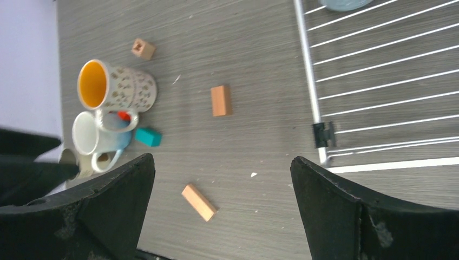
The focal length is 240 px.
lateral correction for the white-and-blue mug at x=99, y=139 (centimetres): 25 to the left
the teal block at x=149, y=136 ahead of fingertips along the tool axis (centimetres): 22
lateral correction for the teal block at x=149, y=136 (centimetres): 15 to the left
the pale orange block at x=206, y=209 from gripper fingertips (centimetres): 31
